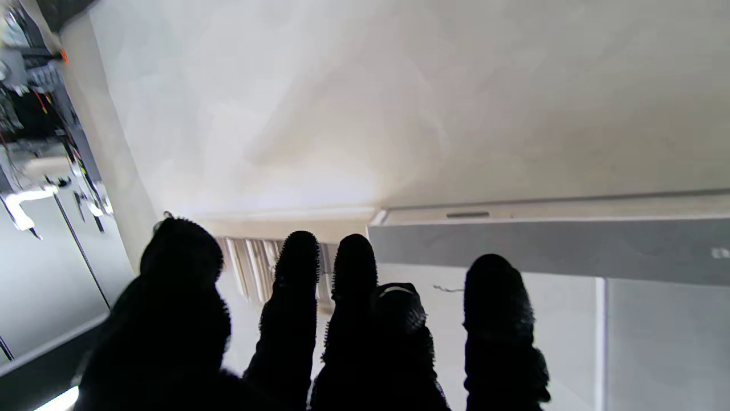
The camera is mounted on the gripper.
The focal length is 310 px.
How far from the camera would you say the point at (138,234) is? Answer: The depth is 55.9cm.
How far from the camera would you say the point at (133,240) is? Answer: The depth is 57.2cm.
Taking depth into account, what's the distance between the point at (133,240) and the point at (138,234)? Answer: They're about 2.6cm apart.
